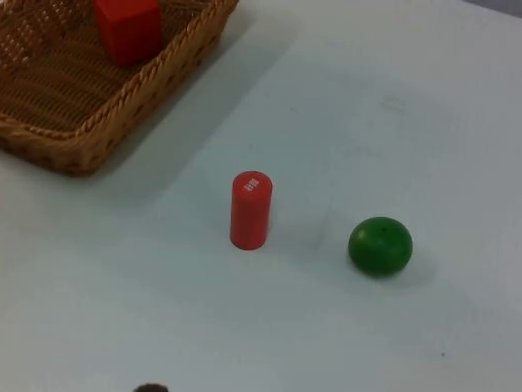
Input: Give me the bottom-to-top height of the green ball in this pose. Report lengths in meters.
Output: 0.039 m
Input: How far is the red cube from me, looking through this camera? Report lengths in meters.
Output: 0.558 m
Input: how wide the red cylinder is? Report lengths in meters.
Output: 0.028 m
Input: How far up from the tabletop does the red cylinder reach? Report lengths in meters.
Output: 0.060 m
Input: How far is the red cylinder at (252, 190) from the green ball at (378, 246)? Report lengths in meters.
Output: 0.096 m
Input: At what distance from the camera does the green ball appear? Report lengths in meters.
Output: 0.428 m
